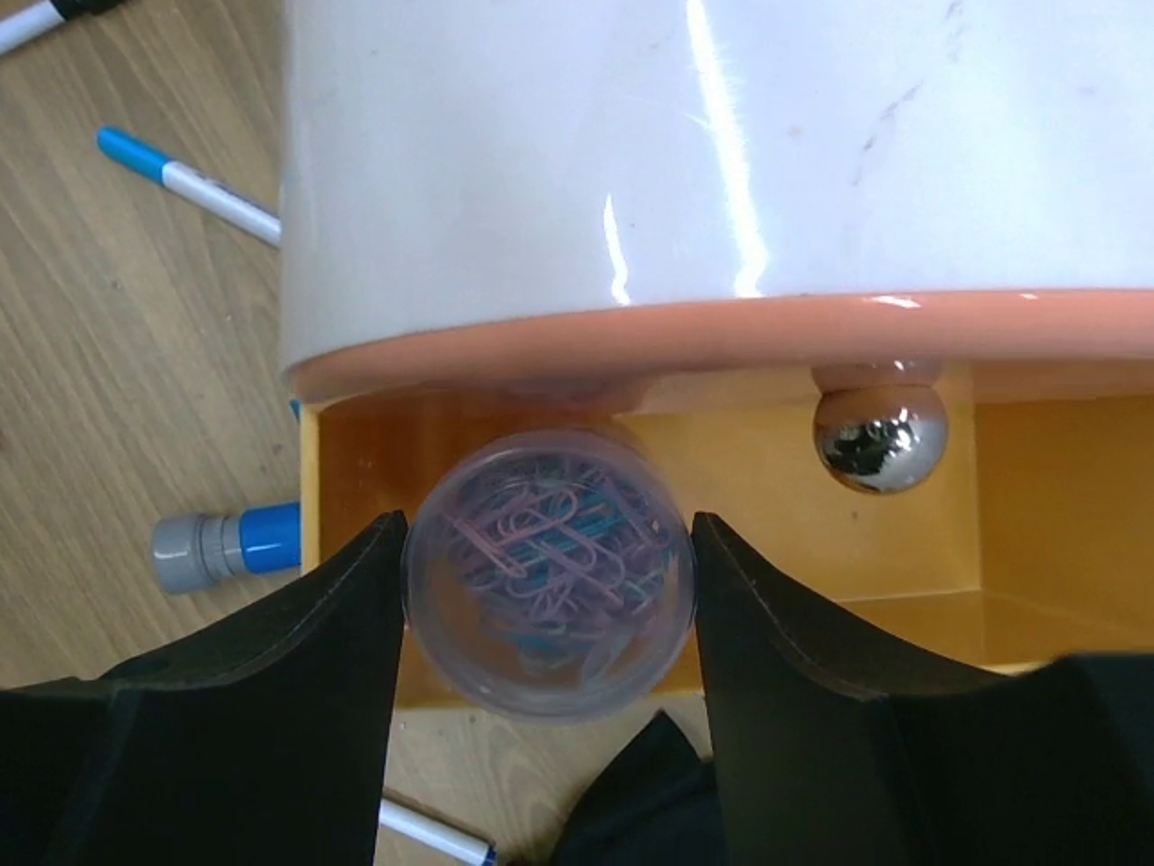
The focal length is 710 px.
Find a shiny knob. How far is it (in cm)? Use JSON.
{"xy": [879, 437], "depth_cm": 12.0}
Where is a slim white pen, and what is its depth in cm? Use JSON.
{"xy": [118, 145], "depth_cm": 29.7}
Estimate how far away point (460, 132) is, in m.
0.094
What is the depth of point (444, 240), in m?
0.096
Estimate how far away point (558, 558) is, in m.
0.139
